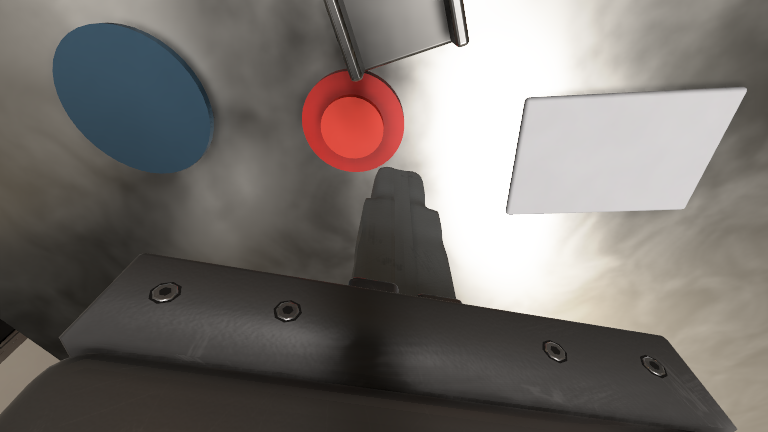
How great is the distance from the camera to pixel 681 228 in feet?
0.79

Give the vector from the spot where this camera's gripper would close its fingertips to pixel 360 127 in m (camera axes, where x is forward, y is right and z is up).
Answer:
(0.038, -0.019, 0.038)

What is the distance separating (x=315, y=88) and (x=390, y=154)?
2.25 inches

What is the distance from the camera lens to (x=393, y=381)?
2.04 inches

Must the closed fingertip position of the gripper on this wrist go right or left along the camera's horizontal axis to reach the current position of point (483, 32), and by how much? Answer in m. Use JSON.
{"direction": "right", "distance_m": 0.047}

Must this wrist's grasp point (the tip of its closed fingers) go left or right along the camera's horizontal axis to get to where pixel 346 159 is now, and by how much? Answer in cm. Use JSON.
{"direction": "left", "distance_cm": 2.9}

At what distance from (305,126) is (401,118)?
5.7cm

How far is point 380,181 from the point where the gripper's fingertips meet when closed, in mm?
20

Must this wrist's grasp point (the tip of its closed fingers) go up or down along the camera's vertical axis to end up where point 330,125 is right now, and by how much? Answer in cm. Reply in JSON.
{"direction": "up", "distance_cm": 3.9}

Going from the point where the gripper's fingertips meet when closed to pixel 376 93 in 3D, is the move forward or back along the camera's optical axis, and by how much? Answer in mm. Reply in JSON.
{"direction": "forward", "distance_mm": 33}

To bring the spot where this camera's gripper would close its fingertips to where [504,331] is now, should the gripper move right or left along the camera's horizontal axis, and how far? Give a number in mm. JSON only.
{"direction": "right", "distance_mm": 18}

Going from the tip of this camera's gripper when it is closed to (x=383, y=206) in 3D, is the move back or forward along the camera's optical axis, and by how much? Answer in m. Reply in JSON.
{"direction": "back", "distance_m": 0.036}

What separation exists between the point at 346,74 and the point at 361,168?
5.6cm

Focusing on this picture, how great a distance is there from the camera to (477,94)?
0.19 metres

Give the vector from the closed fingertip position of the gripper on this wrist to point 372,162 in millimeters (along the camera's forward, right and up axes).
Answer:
(56, -13, 21)

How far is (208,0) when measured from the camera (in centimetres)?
16.9

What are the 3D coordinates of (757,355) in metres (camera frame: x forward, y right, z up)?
(0.319, 0.359, -0.134)

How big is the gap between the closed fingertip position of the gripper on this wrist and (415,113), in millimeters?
68

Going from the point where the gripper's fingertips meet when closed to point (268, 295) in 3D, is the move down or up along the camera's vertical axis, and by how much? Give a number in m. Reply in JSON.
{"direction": "down", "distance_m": 0.027}

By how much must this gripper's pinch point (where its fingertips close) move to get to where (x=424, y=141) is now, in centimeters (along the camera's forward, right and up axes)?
(5.6, 2.0, 3.4)
